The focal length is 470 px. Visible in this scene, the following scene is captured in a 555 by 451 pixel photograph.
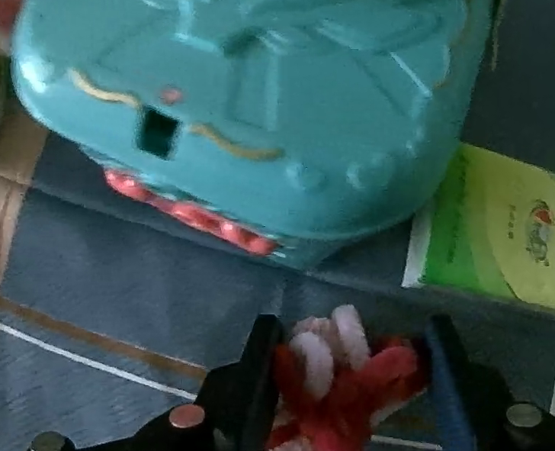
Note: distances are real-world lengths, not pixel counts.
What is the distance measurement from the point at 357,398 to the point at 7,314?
0.305ft

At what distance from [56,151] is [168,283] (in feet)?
0.162

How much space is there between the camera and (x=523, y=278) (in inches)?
4.48

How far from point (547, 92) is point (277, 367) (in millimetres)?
133

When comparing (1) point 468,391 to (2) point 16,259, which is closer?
(1) point 468,391

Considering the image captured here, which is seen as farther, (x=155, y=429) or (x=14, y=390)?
(x=14, y=390)

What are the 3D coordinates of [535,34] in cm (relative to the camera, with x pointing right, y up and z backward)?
(9.7, 7.3, -14.9)

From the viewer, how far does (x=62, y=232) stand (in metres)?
0.117

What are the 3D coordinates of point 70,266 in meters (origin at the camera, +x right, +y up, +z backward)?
(-0.055, -0.011, -0.115)

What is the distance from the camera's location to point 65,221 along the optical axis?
0.385ft

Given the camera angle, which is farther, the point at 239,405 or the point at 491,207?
the point at 491,207

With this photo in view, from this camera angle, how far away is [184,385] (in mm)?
111

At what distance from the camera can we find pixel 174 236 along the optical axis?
0.394 feet

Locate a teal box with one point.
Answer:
[243,66]

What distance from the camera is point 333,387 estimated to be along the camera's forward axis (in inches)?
4.05

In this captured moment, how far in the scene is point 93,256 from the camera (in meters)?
0.116

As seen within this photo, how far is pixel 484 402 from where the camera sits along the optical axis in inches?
3.10

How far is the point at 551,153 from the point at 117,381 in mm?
152
